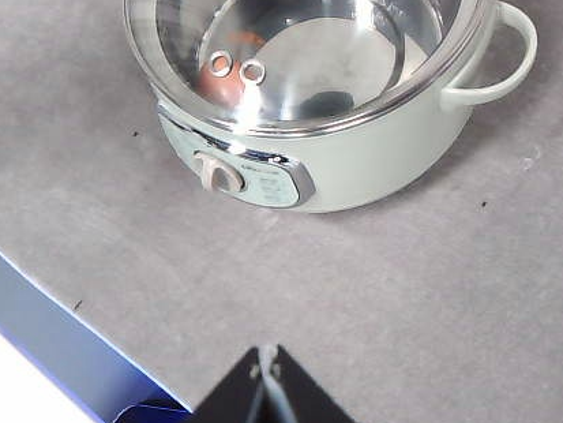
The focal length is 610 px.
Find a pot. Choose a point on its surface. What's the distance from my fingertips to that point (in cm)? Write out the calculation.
Where the fingertips would meet: at (266, 362), depth ≈ 13.4 cm
Pot: at (366, 169), depth ≈ 40.5 cm
Forward = object depth − fingertip depth = 40.5 − 13.4 = 27.1 cm
Right of the fingertips ≈ 6.5 cm
Down from the fingertips ≈ -7.5 cm
Total distance = √(forward² + right² + down²) = √(27.1² + 6.5² + (-7.5)²) = 28.9 cm
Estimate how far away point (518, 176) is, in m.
0.470
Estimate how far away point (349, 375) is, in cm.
44.3
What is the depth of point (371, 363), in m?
0.443
